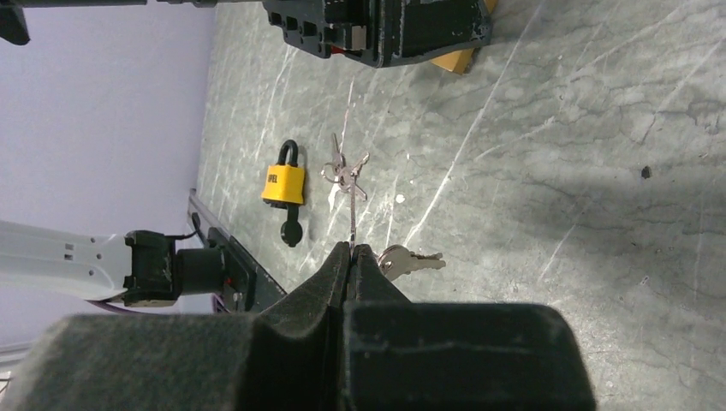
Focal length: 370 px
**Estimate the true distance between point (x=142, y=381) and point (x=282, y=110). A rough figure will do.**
41 centimeters

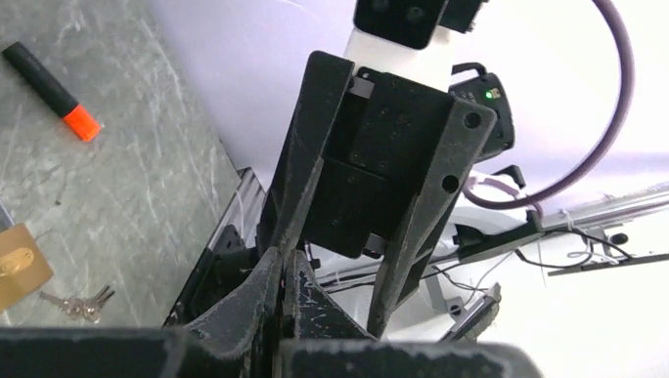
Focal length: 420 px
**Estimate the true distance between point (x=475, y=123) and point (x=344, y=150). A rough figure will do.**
6 centimeters

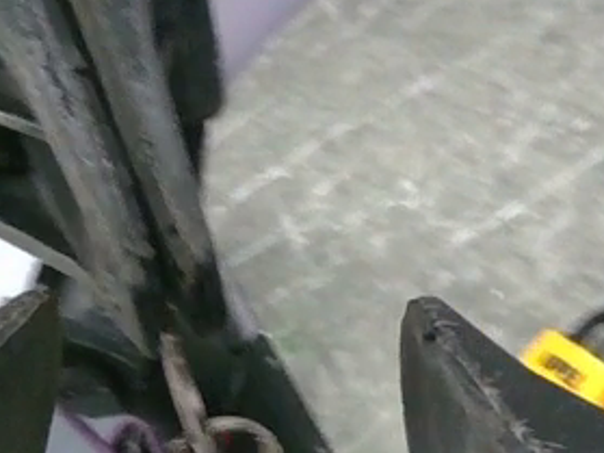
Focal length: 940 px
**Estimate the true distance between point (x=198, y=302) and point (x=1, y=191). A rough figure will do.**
6 centimeters

